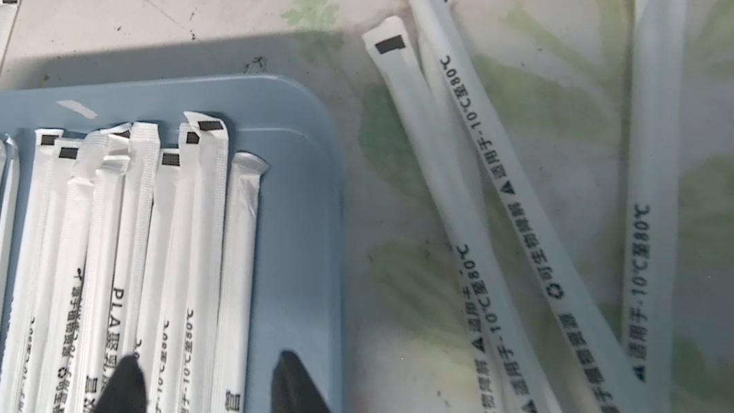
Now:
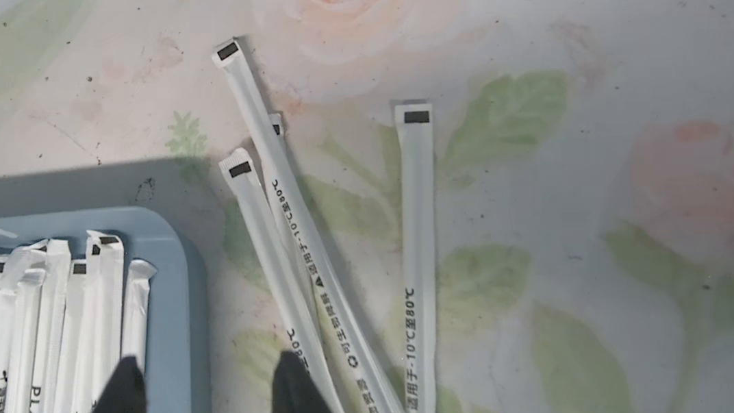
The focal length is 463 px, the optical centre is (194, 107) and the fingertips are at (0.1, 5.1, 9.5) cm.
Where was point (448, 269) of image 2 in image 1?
[696, 185]
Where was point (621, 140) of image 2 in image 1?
out of view
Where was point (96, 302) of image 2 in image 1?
[192, 198]
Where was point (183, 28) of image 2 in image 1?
out of view
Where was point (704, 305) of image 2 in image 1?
out of view
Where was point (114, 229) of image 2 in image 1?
[219, 111]
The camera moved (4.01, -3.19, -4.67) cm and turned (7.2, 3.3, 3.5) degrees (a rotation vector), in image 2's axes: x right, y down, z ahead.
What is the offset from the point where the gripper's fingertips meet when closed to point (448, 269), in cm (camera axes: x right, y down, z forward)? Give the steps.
Same point in image 1: (696, 185)
Lens distortion: small
Corrected for the turn = (696, 185) rotated by (-7.2, -3.3, -3.5) degrees = (658, 211)
Shift in x = 658 - 448 = 210 px
Pixels from centre = 658 - 194 = 464 px
Depth = (focal length * move right - pixels from centre * move ahead) / shift = (463 * 4.01 - 464 * (-4.67)) / 210 = (1856.63 - (-2166.88)) / 210 = 4023.51 / 210 = 19.2 cm
Right of the camera ≈ 10.5 cm
Down from the camera ≈ 6.3 cm
From the fingertips = (right, down, depth) - fingertips = (10.5, 6.3, 19.2) - (0.1, 5.1, 9.5) = (10.4, 1.2, 9.7) cm
Between the fingers? no
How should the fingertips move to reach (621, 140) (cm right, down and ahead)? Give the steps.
Same point in image 1: out of view, so can't triangulate
Estimated depth ≈ 18.4 cm
Right of the camera = (x - centre x) * depth / focal length = (621 - 194) * 18.4 / 463 = 17.0 cm
Down from the camera = (y - centre y) * depth / focal length = (140 - 107) * 18.4 / 463 = 1.3 cm
From the fingertips = (right, down, depth) - fingertips = (17.0, 1.3, 18.4) - (0.1, 5.1, 9.5) = (16.9, -3.8, 8.9) cm
Between the fingers? no
